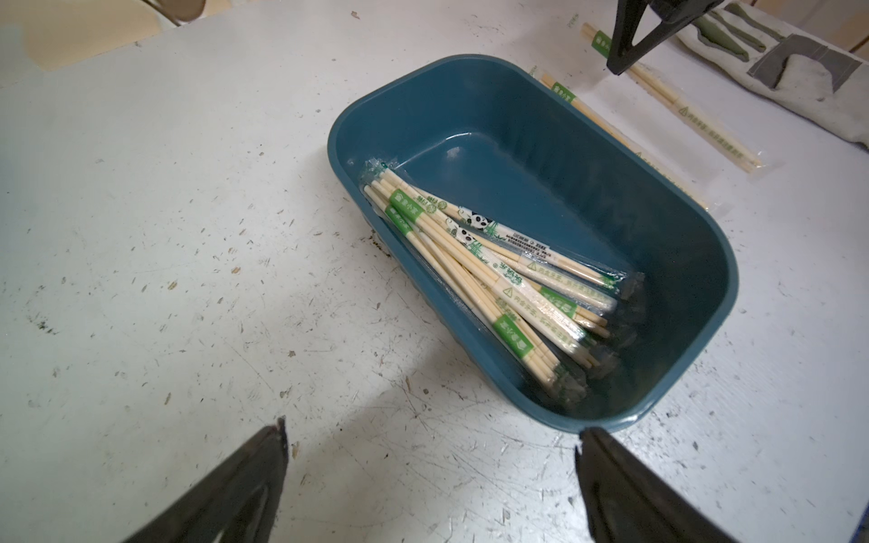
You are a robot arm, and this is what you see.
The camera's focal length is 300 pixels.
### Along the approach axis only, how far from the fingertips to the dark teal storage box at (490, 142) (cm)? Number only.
25.3

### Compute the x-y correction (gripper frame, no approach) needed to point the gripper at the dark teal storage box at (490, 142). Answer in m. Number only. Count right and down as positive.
(0.055, -0.057)

